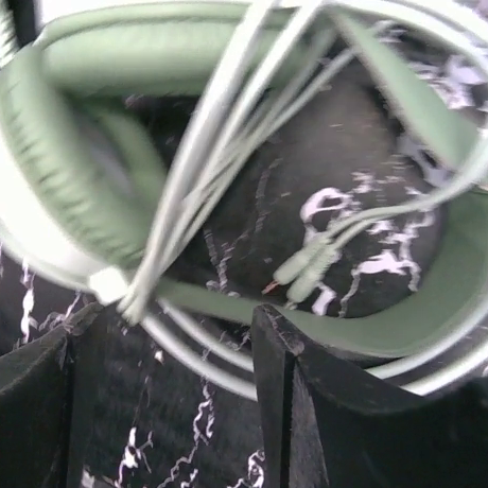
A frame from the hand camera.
If this photo were printed as a transparency, would the mint-green headset at pixel (99,230) appear on the right or left when viewed face-down? -> right
Is a small leftward camera yaw a good way to centre the mint-green headset at pixel (99,230)? -> yes
